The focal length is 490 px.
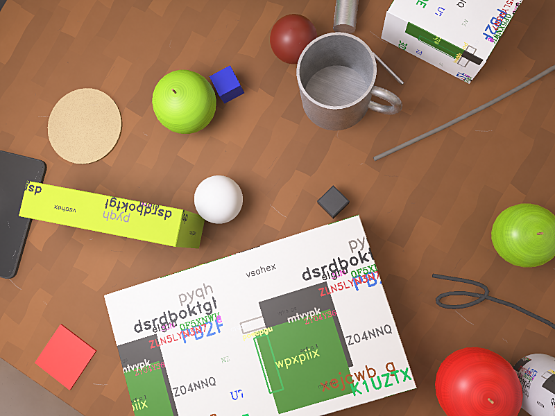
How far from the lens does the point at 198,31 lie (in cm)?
63.5

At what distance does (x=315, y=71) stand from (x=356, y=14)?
0.084 metres

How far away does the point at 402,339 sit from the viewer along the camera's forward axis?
56.8 centimetres

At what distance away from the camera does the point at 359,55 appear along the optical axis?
550 mm

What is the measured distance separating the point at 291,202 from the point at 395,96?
17.2 centimetres

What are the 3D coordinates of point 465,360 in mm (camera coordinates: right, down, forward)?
(191, 155, 502)

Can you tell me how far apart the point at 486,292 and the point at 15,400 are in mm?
957

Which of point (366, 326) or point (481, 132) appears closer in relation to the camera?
point (366, 326)

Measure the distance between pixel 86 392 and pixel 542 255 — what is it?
1.785 ft

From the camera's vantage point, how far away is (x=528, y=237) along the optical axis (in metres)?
0.504

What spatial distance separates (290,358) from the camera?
52.2 cm

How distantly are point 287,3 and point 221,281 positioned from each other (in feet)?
1.173

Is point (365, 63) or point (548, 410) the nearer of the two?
point (548, 410)

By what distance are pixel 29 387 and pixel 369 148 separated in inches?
37.42

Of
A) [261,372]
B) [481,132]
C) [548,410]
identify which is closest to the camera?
[548,410]

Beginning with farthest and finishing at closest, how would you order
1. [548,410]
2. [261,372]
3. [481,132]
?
[481,132] > [261,372] > [548,410]

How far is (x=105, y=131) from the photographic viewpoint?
0.631 metres

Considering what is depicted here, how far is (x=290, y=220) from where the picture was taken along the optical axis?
0.597m

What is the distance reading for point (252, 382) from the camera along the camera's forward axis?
524mm

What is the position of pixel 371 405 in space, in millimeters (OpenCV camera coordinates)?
(107, 225, 564)

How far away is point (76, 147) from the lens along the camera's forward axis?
0.634 m

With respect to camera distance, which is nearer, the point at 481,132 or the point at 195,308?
the point at 195,308

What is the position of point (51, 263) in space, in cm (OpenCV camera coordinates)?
(-28.6, 7.0, 62.6)
